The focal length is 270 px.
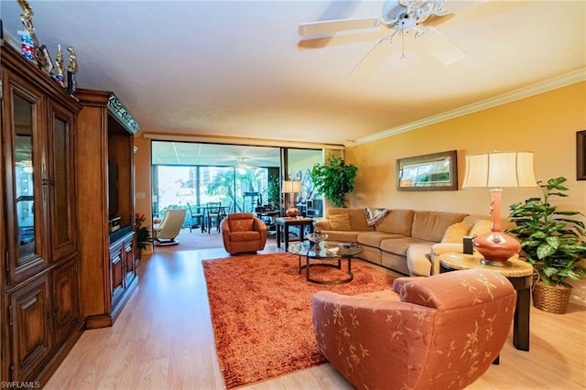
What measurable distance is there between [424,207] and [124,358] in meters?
4.55

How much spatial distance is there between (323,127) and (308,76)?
2284 millimetres

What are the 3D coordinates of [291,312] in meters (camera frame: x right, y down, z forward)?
(-0.01, 1.15, 2.65)

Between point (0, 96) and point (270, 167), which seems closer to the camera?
point (0, 96)

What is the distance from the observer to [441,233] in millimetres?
3896

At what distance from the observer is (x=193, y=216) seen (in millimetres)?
8945

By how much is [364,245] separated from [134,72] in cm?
392

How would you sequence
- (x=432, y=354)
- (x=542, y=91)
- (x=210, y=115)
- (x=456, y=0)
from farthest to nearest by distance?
1. (x=210, y=115)
2. (x=542, y=91)
3. (x=456, y=0)
4. (x=432, y=354)

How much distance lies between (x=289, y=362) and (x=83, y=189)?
88.4 inches

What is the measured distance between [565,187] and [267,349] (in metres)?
3.44

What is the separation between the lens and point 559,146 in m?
2.96

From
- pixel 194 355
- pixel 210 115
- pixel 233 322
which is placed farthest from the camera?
pixel 210 115

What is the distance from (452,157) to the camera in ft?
13.5

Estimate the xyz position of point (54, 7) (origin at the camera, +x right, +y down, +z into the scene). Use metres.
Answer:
(-1.51, -1.19, 1.73)

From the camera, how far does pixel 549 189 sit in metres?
2.85

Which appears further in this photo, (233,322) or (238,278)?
(238,278)

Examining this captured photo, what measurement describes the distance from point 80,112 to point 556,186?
14.9ft

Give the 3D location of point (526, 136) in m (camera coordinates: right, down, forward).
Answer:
(2.79, -0.69, 3.25)

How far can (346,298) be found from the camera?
60.8 inches

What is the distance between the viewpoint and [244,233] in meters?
5.11

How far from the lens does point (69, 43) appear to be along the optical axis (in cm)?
214

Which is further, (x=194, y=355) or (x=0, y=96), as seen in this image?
(x=194, y=355)

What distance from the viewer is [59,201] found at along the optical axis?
2113mm
